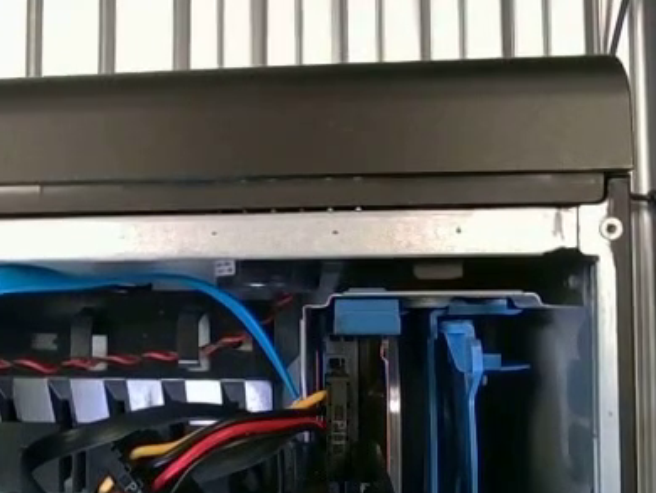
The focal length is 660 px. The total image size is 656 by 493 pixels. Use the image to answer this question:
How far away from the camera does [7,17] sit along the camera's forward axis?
349 millimetres

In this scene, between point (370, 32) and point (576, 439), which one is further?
point (370, 32)

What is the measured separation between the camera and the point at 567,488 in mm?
183

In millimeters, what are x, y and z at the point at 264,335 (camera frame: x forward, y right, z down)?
(209, -20, 29)

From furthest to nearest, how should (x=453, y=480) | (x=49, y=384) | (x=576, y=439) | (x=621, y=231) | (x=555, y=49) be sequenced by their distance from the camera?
1. (x=555, y=49)
2. (x=49, y=384)
3. (x=453, y=480)
4. (x=576, y=439)
5. (x=621, y=231)

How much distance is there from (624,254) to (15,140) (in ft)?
0.474

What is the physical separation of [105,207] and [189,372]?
8.0 centimetres

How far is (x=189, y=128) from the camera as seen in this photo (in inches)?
6.13

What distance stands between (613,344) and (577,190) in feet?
0.117

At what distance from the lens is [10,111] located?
0.158m

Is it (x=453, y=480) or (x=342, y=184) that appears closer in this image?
(x=342, y=184)

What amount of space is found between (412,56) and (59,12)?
7.36 inches

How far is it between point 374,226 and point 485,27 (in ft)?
0.742

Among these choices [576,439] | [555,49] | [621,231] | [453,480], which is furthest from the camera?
[555,49]

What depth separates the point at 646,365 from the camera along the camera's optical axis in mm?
318

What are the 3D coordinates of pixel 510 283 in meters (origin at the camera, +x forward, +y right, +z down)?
(0.168, 0.045, 0.009)

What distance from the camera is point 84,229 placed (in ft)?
0.511

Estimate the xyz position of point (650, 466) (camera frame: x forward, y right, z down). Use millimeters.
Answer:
(313, 151, 104)

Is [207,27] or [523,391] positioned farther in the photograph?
[207,27]

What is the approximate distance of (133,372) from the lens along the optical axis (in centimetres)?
21.5

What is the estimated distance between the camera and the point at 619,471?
15.1 cm

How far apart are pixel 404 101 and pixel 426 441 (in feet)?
0.343

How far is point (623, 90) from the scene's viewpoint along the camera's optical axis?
0.507ft
